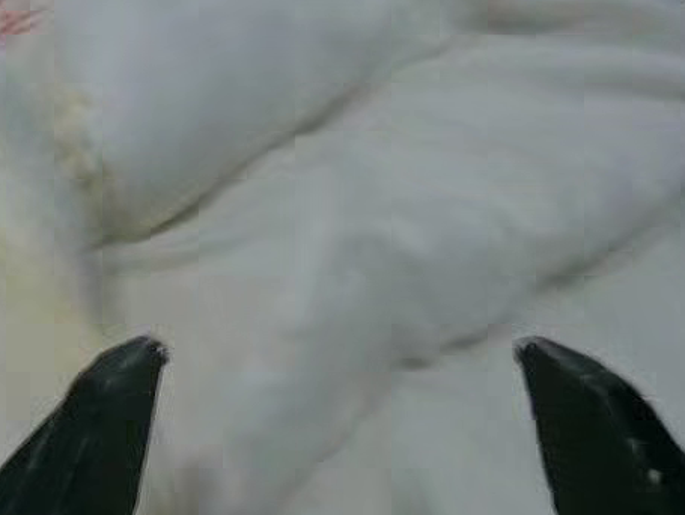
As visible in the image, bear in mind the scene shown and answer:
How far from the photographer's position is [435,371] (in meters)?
0.31

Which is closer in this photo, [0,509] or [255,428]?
[0,509]

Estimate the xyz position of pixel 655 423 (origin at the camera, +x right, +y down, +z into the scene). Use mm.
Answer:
(41, 22, 84)

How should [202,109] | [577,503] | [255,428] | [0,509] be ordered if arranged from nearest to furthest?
[0,509] → [577,503] → [255,428] → [202,109]

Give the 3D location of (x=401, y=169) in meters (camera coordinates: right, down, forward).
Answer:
(0.029, -0.043, 0.305)

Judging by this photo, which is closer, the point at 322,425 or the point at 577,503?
the point at 577,503

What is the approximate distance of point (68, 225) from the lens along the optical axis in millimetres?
251

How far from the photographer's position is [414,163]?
12.08 inches

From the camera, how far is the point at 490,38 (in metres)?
0.40

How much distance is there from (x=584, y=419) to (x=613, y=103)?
319 mm

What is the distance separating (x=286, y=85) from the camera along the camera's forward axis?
338 millimetres

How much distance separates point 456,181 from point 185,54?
0.15m

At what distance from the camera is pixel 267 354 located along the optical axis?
0.24 meters

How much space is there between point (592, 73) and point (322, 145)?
170mm

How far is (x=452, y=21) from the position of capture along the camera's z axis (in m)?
0.40

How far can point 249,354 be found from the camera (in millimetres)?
240

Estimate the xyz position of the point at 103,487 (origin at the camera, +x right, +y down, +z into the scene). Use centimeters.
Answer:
(-3.2, 3.1, 8.0)

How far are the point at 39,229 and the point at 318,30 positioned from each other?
0.641 ft

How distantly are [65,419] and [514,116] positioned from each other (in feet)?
1.03

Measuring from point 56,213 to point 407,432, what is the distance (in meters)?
0.18

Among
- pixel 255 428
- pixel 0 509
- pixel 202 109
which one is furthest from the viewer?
pixel 202 109

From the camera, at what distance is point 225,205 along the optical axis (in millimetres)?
288

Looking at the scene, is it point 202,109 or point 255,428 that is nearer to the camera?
point 255,428
